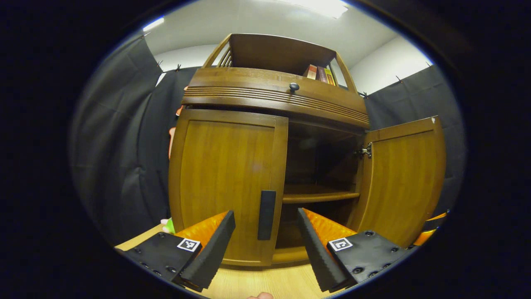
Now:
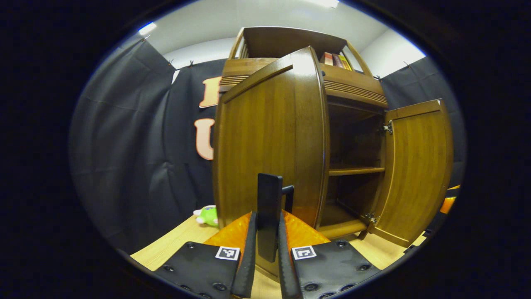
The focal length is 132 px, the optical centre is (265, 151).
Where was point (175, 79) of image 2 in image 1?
[159, 83]
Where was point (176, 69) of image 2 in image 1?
[162, 72]
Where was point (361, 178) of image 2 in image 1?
[333, 201]
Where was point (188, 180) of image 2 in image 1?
[159, 187]
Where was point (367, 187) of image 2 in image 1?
[340, 213]
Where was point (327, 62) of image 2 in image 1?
[309, 75]
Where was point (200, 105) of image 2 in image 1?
[176, 113]
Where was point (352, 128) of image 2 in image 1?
[329, 148]
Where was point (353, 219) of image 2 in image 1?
hidden
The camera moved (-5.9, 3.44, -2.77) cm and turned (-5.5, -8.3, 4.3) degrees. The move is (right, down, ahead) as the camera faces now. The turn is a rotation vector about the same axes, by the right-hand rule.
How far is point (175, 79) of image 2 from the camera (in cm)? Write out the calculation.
Same point in image 1: (159, 83)
Lens distortion: too large to triangulate
Depth ≈ 81.0 cm
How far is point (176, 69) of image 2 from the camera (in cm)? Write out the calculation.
Same point in image 1: (162, 72)
Lens distortion: too large to triangulate
Depth ≈ 83.6 cm
